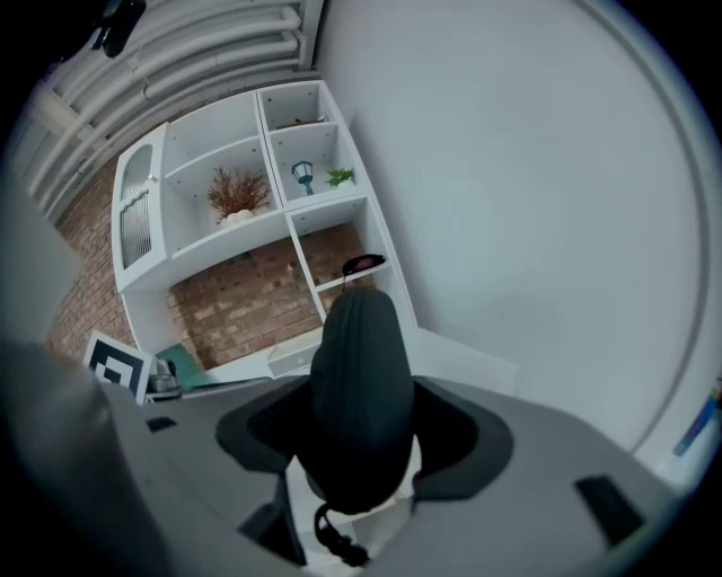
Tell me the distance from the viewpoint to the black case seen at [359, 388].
7.5 centimetres, roughly.
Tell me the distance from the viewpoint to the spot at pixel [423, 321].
79.8 centimetres, roughly.
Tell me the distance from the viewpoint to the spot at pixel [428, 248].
60.7 centimetres, roughly.
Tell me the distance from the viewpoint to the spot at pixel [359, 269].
53.5 centimetres, roughly.
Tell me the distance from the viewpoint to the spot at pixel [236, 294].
68.3 centimetres, roughly.
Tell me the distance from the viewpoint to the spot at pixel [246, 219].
49.1 centimetres, roughly.
